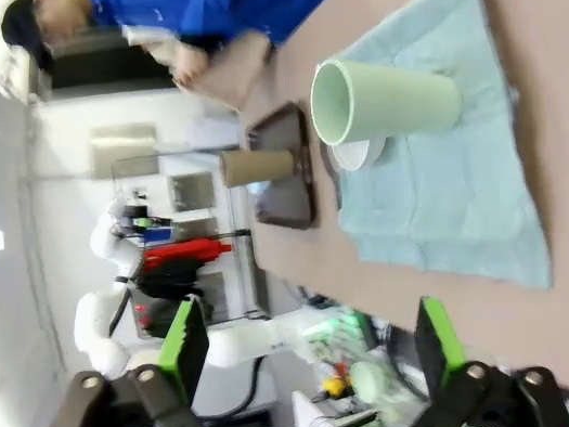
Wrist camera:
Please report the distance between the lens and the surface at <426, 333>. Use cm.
12.3 centimeters.

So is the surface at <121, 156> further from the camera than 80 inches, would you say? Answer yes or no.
Yes.

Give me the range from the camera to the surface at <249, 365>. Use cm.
444.7 centimeters.

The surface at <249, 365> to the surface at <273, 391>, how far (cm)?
49.3 centimeters.

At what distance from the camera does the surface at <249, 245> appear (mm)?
4717 millimeters.

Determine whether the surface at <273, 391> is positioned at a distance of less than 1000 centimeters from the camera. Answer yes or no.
Yes.

